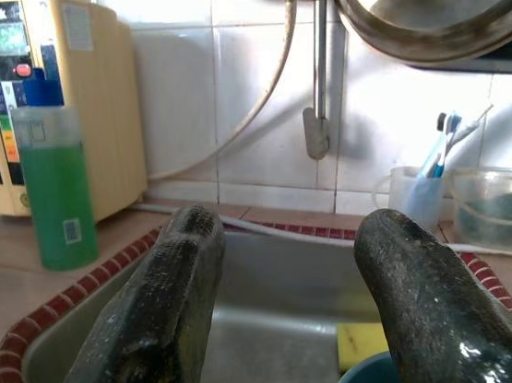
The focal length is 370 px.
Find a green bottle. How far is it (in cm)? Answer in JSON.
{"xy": [46, 126], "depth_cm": 36.5}
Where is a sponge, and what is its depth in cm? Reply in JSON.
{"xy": [360, 341], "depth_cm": 48.1}
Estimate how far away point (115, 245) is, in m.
0.463
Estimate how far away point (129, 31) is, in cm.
55.1
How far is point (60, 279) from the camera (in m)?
0.384
